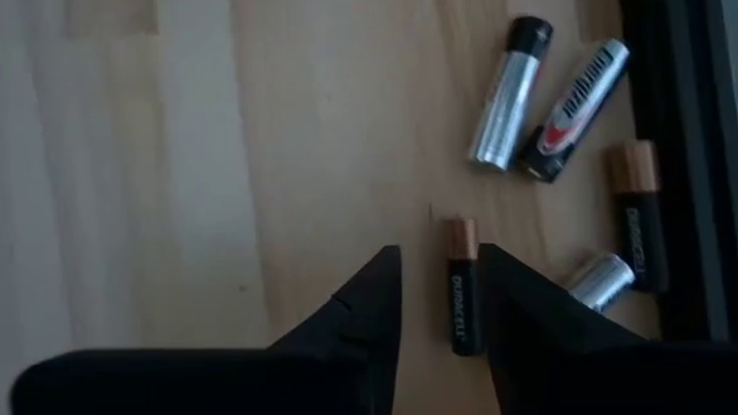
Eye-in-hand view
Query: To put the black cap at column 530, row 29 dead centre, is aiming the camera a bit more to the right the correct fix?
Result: yes
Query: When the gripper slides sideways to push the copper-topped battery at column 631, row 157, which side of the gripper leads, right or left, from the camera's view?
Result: right
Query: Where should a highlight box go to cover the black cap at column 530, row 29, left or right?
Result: right
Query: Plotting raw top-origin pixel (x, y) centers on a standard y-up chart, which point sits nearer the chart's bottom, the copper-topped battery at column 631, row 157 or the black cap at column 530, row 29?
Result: the black cap
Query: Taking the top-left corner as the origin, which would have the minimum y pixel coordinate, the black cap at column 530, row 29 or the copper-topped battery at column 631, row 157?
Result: the black cap
